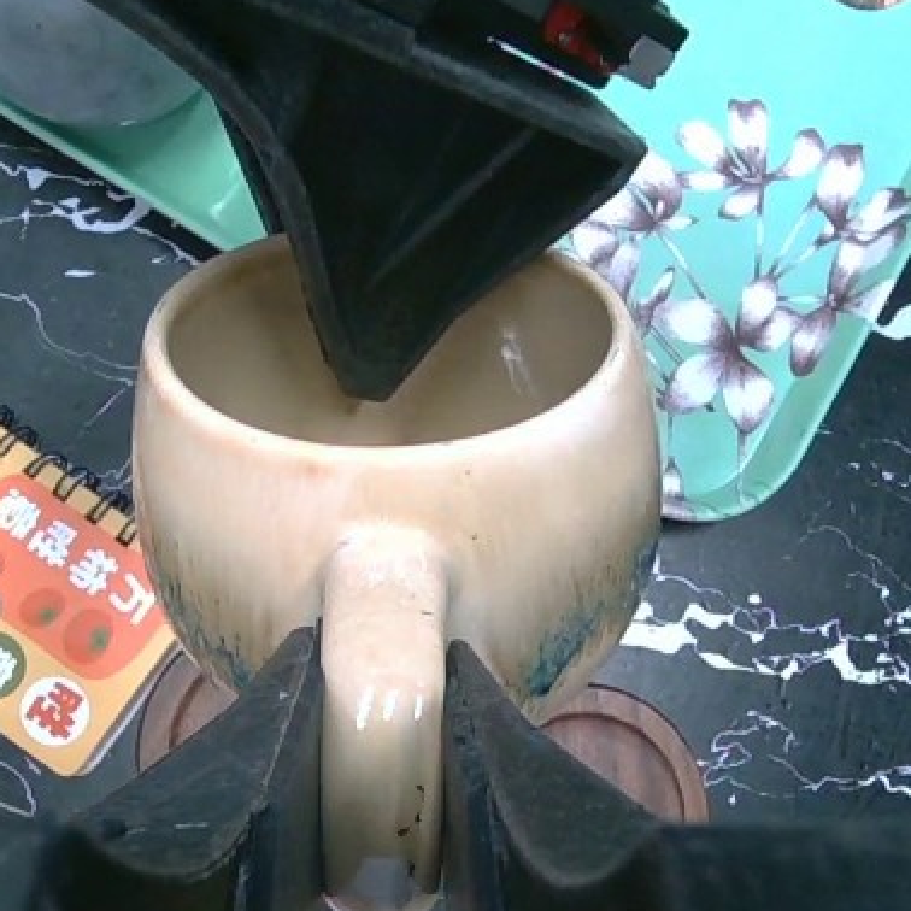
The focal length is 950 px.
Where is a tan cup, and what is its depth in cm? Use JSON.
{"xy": [480, 509], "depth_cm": 13.7}
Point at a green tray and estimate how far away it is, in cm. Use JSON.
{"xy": [813, 116], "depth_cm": 36.8}
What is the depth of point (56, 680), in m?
0.30
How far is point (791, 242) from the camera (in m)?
0.36
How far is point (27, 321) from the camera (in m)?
0.33
